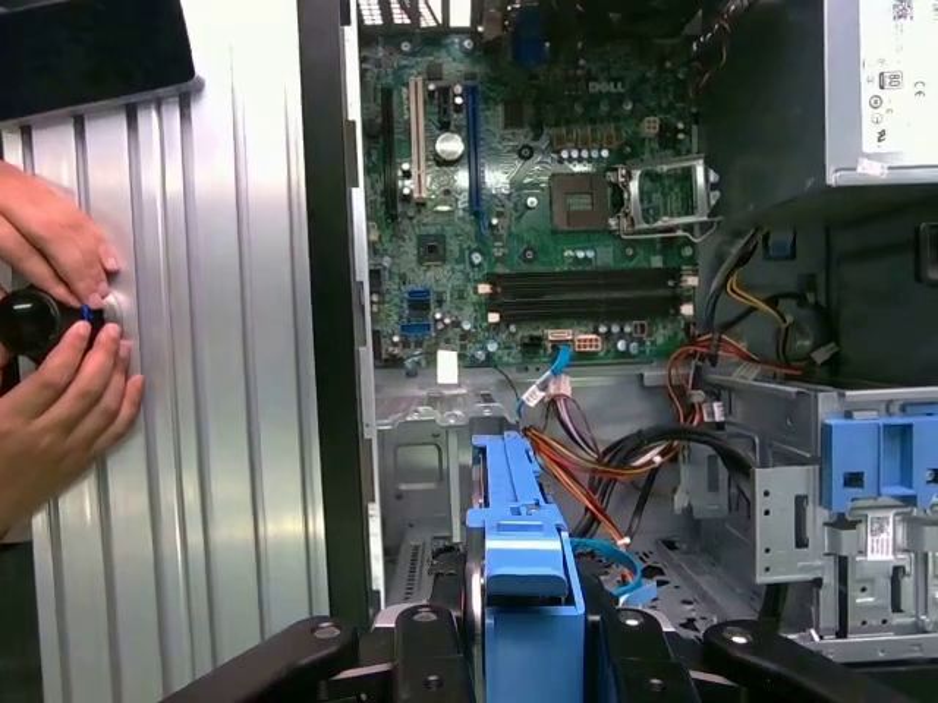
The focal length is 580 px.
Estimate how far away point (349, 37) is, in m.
0.271
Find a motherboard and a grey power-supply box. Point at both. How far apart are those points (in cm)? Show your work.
Motherboard: at (519, 237), depth: about 42.8 cm
Grey power-supply box: at (822, 94), depth: about 29.0 cm
Offset in the image plane: about 14.9 cm
Depth offset = 42.8 - 29.0 = 13.8 cm
Straight-line distance = sqrt(offset in the image plane^2 + depth offset^2) = sqrt(14.9^2 + 13.8^2) = 20.3 cm
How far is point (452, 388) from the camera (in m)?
0.397
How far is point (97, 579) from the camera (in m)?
0.447
